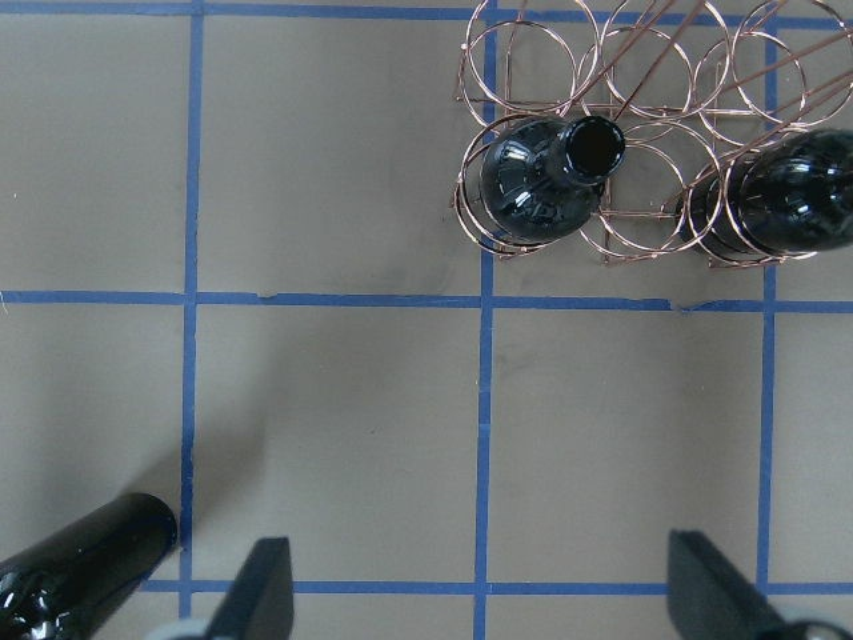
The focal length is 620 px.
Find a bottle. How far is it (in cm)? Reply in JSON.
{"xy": [547, 170], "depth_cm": 30.0}
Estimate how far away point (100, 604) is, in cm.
38.5
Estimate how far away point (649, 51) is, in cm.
51.5
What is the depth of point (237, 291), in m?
0.510
